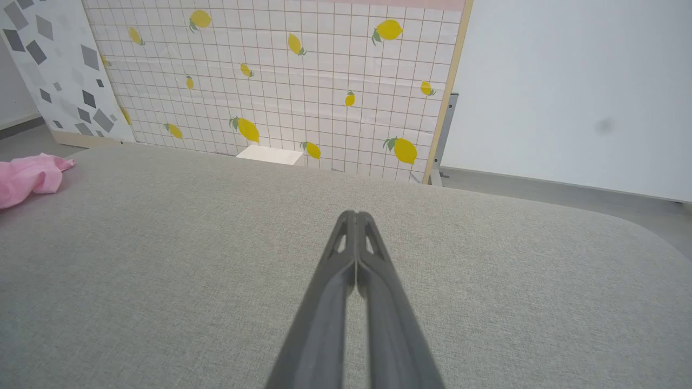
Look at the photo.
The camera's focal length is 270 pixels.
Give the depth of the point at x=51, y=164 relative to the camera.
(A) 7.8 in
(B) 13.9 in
B
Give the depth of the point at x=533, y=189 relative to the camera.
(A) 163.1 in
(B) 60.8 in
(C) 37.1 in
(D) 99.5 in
C
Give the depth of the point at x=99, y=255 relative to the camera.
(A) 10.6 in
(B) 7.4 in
A
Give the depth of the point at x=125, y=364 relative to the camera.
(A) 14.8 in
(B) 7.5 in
B
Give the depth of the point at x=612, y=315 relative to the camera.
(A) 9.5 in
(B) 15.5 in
A
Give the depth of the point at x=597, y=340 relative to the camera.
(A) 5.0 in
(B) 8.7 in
B
